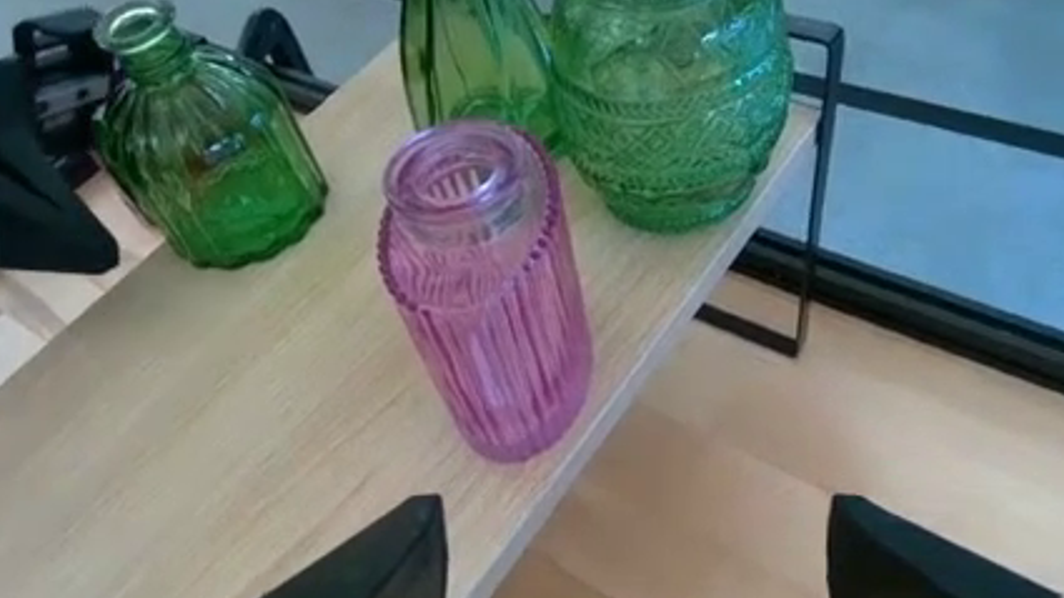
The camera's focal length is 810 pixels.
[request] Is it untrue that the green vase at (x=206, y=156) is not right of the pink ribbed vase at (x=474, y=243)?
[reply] no
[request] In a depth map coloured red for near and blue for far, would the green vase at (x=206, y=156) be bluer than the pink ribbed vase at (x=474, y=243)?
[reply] yes
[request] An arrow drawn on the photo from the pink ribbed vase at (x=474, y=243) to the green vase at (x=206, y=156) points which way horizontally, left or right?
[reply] left
